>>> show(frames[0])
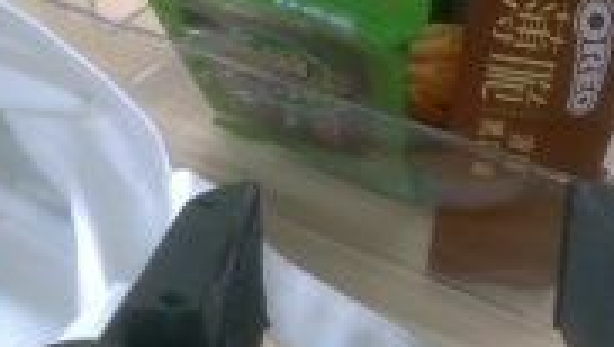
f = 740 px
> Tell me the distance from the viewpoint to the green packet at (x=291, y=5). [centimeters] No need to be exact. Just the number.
23
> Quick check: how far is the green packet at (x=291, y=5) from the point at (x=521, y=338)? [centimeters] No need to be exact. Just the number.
16
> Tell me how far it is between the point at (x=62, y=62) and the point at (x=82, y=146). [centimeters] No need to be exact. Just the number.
4
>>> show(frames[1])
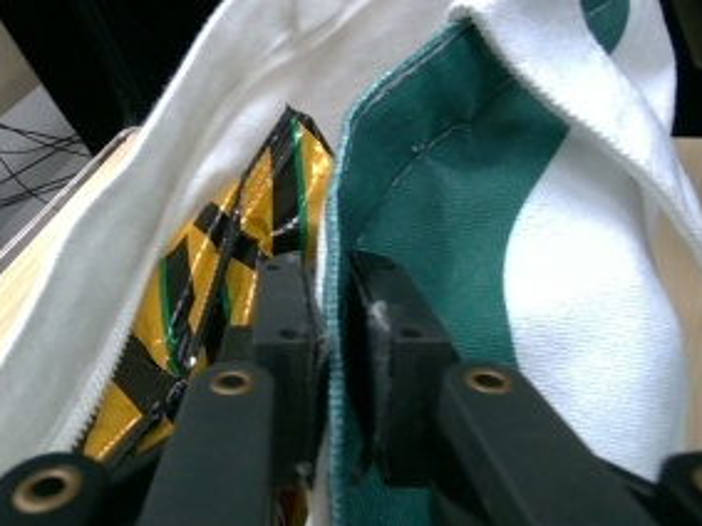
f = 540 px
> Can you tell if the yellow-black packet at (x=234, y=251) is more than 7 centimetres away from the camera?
yes
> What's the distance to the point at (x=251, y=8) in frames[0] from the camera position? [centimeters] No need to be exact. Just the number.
24
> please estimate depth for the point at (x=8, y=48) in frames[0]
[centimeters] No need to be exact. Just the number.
26
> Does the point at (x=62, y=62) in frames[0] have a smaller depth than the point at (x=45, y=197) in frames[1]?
yes
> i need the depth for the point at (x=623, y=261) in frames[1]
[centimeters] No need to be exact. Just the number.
14
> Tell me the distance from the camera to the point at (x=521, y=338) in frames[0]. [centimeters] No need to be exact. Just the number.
28
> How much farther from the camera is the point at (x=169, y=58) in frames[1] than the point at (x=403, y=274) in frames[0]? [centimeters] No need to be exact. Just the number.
102
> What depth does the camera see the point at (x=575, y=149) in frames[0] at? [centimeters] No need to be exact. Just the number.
24
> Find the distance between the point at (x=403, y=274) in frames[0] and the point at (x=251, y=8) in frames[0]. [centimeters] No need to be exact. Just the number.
13
